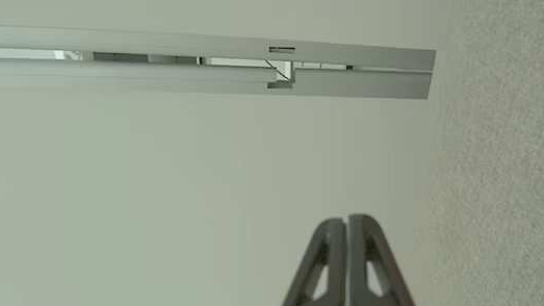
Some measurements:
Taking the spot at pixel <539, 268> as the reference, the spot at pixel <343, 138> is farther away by 569 millimeters.
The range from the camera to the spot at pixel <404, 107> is 758 millimeters.
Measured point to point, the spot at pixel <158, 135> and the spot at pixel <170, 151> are 30 millimeters apart.
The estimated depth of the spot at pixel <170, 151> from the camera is 802 millimeters.
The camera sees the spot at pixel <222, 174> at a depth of 818 millimeters.
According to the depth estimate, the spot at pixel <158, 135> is 789 millimeters from the camera.
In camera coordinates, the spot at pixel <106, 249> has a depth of 893 millimeters.
